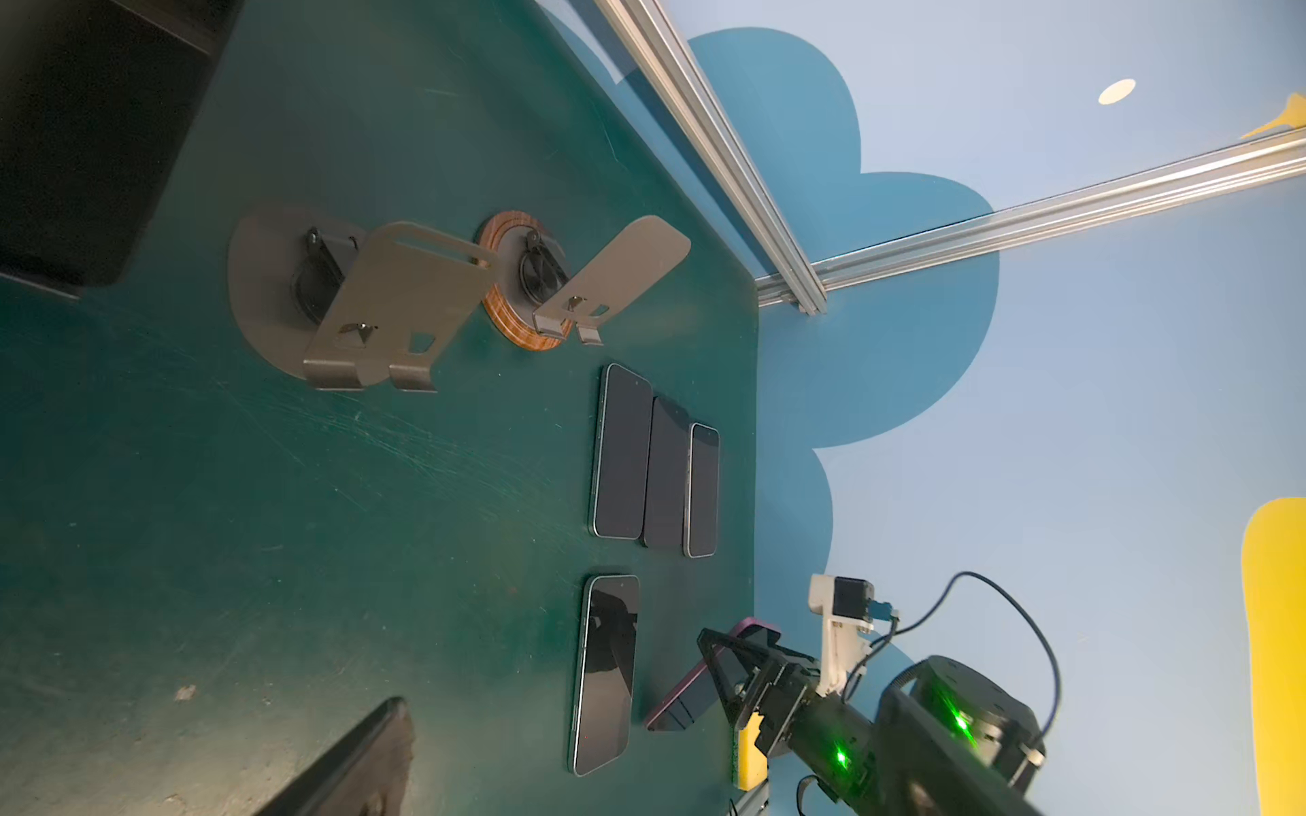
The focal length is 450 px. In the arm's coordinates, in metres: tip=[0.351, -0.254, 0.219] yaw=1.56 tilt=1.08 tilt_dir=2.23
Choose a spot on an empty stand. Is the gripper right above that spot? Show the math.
Empty stand: at (381, 311)
Where the gripper would land: (264, 606)
Gap right in the image ~ 0.007 m
Gap up in the image ~ 0.114 m
Image right, in the arm's axes = (cos(yaw), sin(yaw)) = (cos(1.56), sin(1.56)) = (0.011, 1.000)
Image up, in the arm's axes = (-sin(yaw), cos(yaw)) = (-1.000, 0.011)
Move = gap right * image right + gap up * image up = 0.007 * (0.011, 1.000) + 0.114 * (-1.000, 0.011) = (-0.114, 0.008) m
Goal = tip + move = (0.351, -0.254) + (-0.114, 0.008) = (0.237, -0.246) m
Distance to move = sqrt((-0.114)**2 + 0.008**2) = 0.114 m
Lined up (within 0.02 m)? 0.114 >= 0.02, so no
